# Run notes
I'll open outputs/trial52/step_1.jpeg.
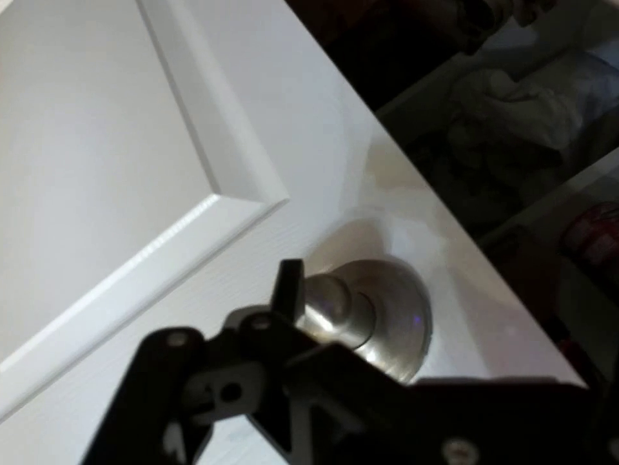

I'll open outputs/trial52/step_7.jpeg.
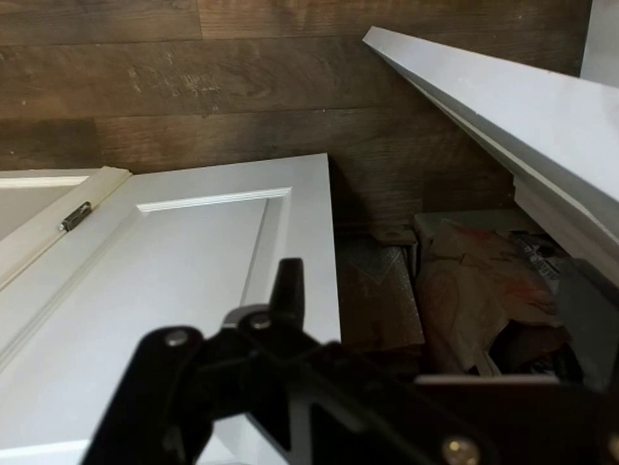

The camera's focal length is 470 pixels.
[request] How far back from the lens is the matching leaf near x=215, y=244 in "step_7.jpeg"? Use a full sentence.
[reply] The matching leaf near x=215, y=244 in "step_7.jpeg" is at a depth of 73.5 cm.
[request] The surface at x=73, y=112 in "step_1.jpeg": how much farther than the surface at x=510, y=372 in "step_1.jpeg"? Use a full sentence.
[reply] From the viewpoint, the surface at x=73, y=112 in "step_1.jpeg" is farther than the surface at x=510, y=372 in "step_1.jpeg" by approximately 28.1 cm.
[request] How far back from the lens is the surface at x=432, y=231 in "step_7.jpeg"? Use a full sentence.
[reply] The range from the camera to the surface at x=432, y=231 in "step_7.jpeg" is 111.1 cm.
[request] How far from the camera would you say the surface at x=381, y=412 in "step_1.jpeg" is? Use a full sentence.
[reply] The z-distance from the camera to the surface at x=381, y=412 in "step_1.jpeg" is 7.8 cm.
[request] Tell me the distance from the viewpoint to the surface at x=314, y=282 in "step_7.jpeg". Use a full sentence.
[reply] From the look of it, the surface at x=314, y=282 in "step_7.jpeg" is 58.5 cm from the camera.
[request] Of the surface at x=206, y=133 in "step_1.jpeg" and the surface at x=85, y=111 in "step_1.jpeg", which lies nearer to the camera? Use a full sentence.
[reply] Of the surface at x=206, y=133 in "step_1.jpeg" and the surface at x=85, y=111 in "step_1.jpeg", the lower depth value goes to the surface at x=206, y=133 in "step_1.jpeg".
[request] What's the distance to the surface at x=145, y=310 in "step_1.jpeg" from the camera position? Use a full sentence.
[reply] Seen from the camera, the surface at x=145, y=310 in "step_1.jpeg" lies at a depth of 31.5 cm.
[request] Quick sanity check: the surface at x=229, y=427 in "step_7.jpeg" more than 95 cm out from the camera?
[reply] no
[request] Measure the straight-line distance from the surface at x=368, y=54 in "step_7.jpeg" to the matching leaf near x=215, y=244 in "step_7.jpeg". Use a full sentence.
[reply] The segment joining the surface at x=368, y=54 in "step_7.jpeg" and the matching leaf near x=215, y=244 in "step_7.jpeg" has a length of 58.7 cm.
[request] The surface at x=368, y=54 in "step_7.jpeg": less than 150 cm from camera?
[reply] yes
